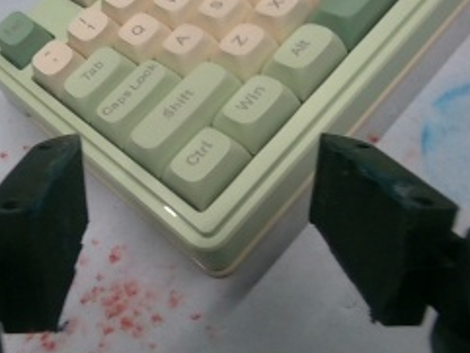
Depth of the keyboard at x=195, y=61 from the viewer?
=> The camera is 14.4 cm from the keyboard at x=195, y=61.
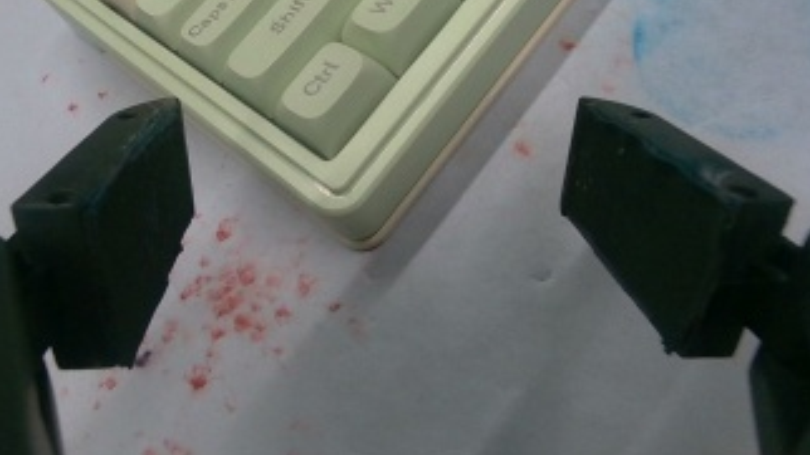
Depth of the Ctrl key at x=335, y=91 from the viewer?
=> The camera is 11.1 cm from the Ctrl key at x=335, y=91.
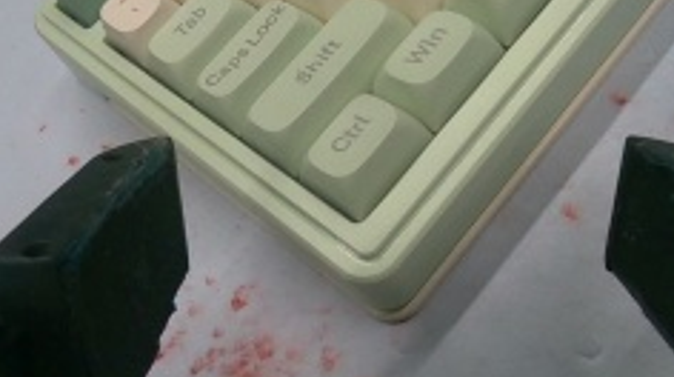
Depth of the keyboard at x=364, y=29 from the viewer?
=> The camera is 12.8 cm from the keyboard at x=364, y=29.
